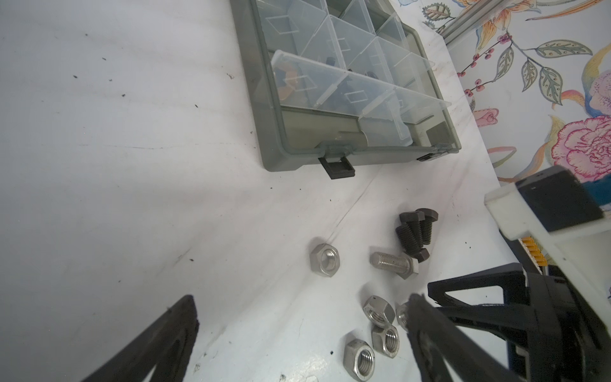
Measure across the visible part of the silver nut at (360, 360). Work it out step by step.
Actual size: about 2.7 cm
Opposite edges: (343, 360), (374, 360)
Size in pixels = 374 - 343 = 31 px
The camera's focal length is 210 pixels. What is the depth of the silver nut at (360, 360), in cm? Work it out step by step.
Distance from the camera = focal length * actual size / size in pixels = 210 * 2.7 / 31 = 18.3 cm
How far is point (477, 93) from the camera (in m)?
0.59
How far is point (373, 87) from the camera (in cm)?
21.7
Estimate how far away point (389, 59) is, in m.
0.28
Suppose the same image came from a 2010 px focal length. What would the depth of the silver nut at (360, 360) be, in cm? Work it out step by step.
Distance from the camera = focal length * actual size / size in pixels = 2010 * 2.7 / 31 = 175.1 cm
